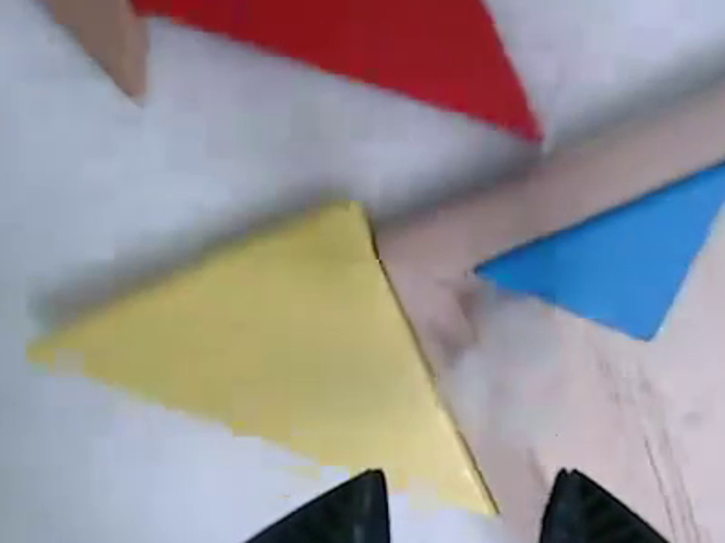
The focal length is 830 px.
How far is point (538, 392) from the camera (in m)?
0.166
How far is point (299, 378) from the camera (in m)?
0.154
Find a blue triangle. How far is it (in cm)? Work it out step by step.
Location: (615, 267)
Endpoints: (608, 212), (657, 329)
Apparent size = √((657 − 608)² + (329 − 212)²) = 127 px
True size ≈ 2.3 cm
Distance = focal length × true size ÷ apparent size = 830 × 2.3 ÷ 127 = 15.0 cm
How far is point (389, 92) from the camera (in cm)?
14.0
